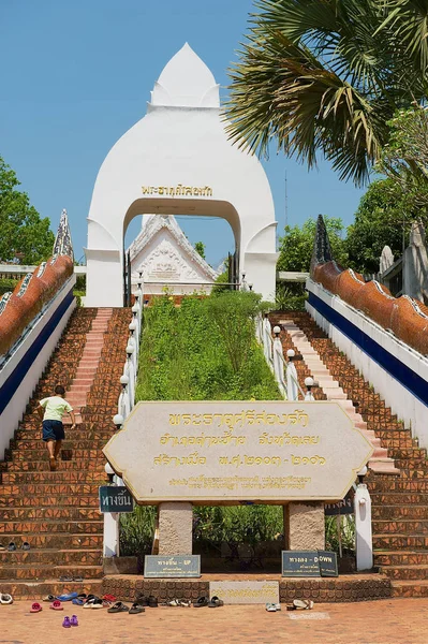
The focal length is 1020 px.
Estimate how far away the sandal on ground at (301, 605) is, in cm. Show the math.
Edges: (292, 604), (313, 605)
Real size ≈ 16.7 cm
Size in the image = √((313 − 292)² + (605 − 604)²) = 21 px
Distance from the camera = focal length × real size ÷ size in the image = 1020 × 16.7 ÷ 21 = 811.1 cm
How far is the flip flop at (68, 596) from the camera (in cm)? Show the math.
Edges: (58, 599), (78, 594)
Real size ≈ 16.7 cm
Size in the image = √((78 − 58)² + (599 − 594)²) = 21 px
Distance from the camera = focal length × real size ÷ size in the image = 1020 × 16.7 ÷ 21 = 811.1 cm
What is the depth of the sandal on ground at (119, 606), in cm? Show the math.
Edges: (107, 609), (128, 607)
Real size ≈ 16.4 cm
Size in the image = √((128 − 107)² + (609 − 607)²) = 21 px
Distance from the camera = focal length × real size ÷ size in the image = 1020 × 16.4 ÷ 21 = 796.6 cm
